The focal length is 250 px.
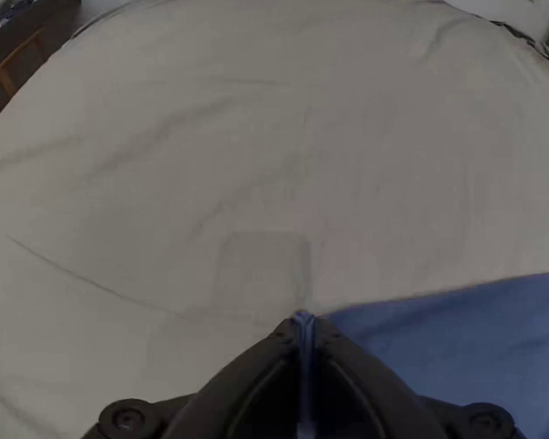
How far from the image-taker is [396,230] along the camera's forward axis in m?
0.144

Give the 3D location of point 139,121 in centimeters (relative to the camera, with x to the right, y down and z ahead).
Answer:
(-13.3, -9.2, 20.9)

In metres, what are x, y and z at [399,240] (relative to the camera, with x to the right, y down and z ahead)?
(0.077, 0.013, 0.141)

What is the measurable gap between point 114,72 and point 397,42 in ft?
1.386

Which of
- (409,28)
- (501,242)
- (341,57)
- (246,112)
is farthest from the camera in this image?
(409,28)

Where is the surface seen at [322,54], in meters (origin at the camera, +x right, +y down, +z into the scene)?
(0.052, -0.198, 0.251)

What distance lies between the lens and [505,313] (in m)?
0.110

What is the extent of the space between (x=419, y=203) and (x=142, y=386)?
21.1 cm

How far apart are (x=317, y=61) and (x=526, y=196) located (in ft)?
0.864

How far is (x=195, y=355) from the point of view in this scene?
119 mm

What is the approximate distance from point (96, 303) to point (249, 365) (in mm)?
122

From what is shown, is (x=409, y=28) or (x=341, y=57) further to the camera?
(x=409, y=28)

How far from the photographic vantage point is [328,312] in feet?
0.412

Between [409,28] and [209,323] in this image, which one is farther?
[409,28]

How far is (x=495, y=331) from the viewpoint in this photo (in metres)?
0.107

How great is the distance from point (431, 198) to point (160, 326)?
0.195m

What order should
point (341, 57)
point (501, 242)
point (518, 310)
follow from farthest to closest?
point (341, 57) > point (501, 242) > point (518, 310)

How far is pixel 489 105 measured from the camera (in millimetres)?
209

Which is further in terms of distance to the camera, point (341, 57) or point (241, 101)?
point (341, 57)

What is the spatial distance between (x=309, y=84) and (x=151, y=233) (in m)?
0.193

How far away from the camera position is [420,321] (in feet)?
0.387

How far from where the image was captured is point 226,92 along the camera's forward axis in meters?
0.220

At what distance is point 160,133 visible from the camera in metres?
0.198
